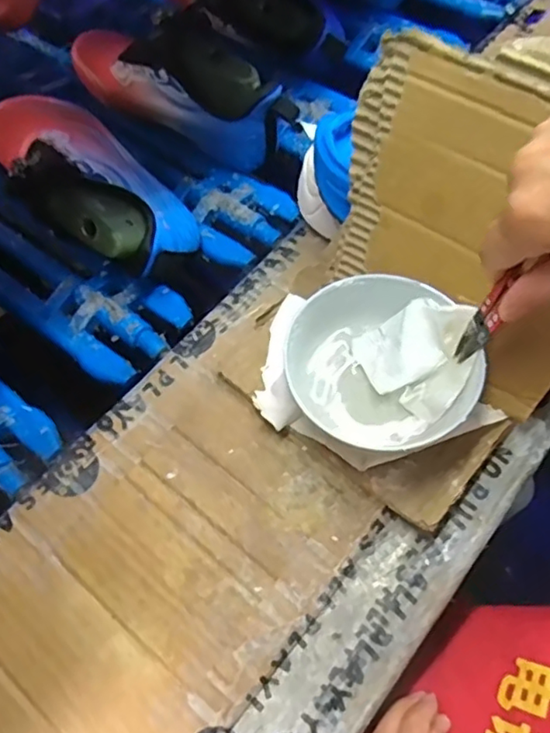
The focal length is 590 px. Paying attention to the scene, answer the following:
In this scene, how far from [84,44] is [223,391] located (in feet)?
1.360

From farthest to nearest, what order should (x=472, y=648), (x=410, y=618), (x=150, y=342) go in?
(x=150, y=342) > (x=472, y=648) > (x=410, y=618)

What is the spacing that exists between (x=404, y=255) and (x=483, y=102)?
9.2cm

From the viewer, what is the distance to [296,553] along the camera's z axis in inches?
13.59

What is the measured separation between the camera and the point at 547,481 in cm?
109.4

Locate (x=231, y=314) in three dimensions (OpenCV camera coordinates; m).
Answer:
(-0.031, -0.037, 0.429)

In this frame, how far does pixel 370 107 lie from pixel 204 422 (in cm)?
21.6

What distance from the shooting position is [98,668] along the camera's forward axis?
31.9cm

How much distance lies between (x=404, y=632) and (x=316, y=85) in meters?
0.510

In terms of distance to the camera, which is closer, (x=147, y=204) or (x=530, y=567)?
(x=147, y=204)

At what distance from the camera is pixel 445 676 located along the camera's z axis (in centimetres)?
38.1

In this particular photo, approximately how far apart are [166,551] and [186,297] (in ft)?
0.719

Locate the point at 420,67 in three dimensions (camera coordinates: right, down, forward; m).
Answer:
(0.079, -0.162, 0.327)

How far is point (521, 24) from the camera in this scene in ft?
1.865

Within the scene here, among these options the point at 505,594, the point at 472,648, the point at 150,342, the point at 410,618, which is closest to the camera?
the point at 410,618

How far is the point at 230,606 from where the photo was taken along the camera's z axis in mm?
334

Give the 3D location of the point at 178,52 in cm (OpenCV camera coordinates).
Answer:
(-8.1, -26.2, 50.0)

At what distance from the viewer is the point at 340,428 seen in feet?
1.063

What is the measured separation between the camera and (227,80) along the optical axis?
1.617 ft

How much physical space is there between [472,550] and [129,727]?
214mm

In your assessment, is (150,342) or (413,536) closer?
(413,536)

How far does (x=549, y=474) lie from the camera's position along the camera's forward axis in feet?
3.590

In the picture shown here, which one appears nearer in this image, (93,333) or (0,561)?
(0,561)
